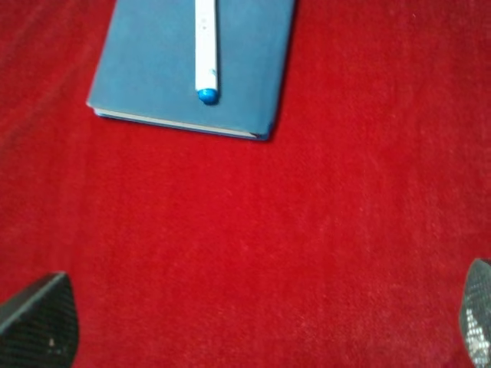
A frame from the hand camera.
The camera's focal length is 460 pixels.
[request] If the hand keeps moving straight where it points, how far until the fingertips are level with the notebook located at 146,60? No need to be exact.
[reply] About 30 cm.
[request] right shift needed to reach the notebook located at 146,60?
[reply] Nope.
